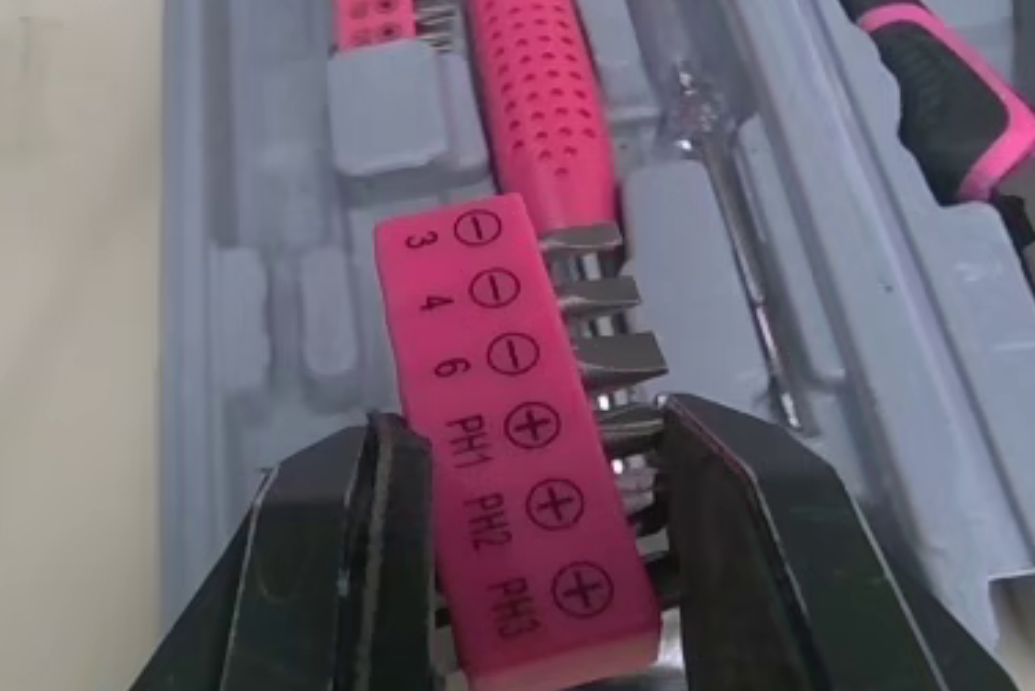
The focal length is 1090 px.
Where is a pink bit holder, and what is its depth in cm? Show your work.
Position in the image: (488, 328)
Opposite edges: (462, 205), (569, 686)
Size in pixels = √((569 − 462)² + (686 − 205)²) = 493 px
True size ≈ 4.8 cm
Distance = focal length × true size / size in pixels = 1090 × 4.8 / 493 = 10.6 cm
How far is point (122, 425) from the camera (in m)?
0.204
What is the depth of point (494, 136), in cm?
20.6
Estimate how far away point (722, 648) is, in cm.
7.9
